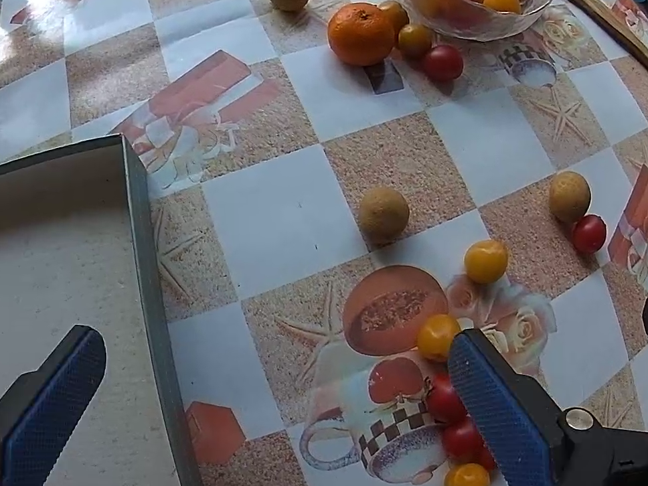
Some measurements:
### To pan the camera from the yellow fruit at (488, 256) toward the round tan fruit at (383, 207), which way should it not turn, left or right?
right

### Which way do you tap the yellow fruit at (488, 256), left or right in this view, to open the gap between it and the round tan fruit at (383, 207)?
right

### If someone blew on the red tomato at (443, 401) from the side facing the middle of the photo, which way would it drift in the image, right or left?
right

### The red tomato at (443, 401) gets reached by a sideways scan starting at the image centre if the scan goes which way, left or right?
right

